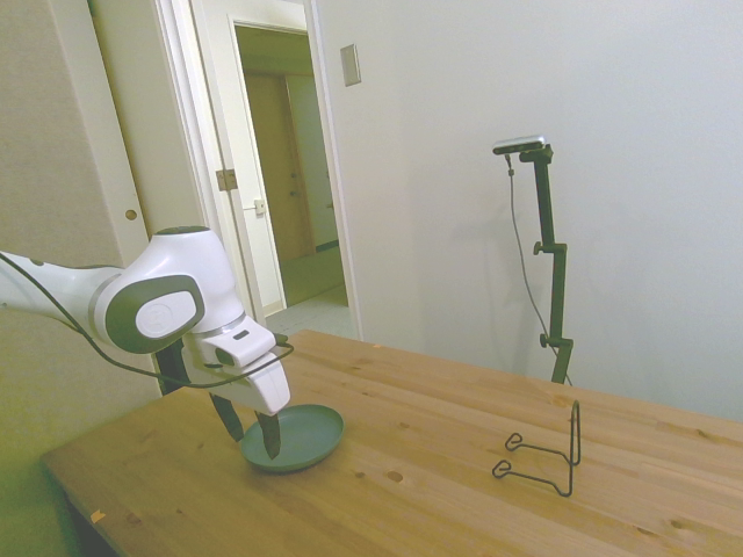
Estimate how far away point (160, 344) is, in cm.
52.2
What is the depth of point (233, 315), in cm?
60.4
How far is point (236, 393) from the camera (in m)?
0.63
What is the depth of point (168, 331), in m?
0.52
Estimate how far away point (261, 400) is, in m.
0.59
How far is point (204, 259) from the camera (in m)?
0.57
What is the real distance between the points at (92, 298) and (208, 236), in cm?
14.8
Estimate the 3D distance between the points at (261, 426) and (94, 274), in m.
0.29
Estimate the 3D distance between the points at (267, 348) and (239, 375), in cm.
6.0
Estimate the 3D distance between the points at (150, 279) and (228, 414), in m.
0.28
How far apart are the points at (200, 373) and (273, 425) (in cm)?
13.7
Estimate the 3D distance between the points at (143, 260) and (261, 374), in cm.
19.8
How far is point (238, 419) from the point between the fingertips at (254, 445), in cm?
5.0
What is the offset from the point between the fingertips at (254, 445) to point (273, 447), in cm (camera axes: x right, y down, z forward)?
3.6, -1.0, -3.6
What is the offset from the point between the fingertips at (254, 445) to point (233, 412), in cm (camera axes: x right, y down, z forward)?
-3.6, -4.6, 1.3
